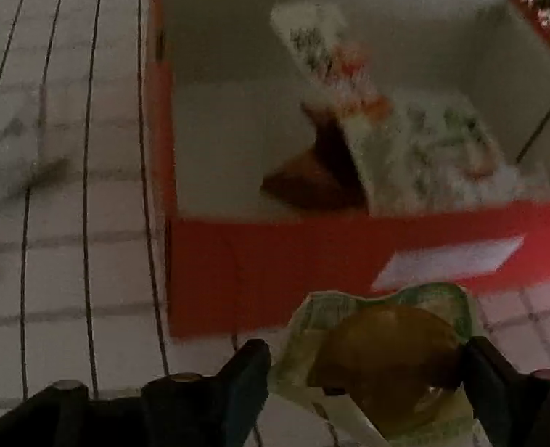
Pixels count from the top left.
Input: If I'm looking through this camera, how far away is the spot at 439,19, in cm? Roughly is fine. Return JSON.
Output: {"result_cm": 39}
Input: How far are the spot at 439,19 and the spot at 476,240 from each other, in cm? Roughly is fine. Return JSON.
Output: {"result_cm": 22}
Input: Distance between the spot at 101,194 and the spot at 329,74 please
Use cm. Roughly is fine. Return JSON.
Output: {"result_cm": 16}
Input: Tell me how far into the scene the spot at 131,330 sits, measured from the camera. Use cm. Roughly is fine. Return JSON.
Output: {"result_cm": 28}
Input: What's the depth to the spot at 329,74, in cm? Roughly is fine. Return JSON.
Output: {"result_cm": 28}
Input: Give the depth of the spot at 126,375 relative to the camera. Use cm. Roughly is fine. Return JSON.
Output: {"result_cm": 26}
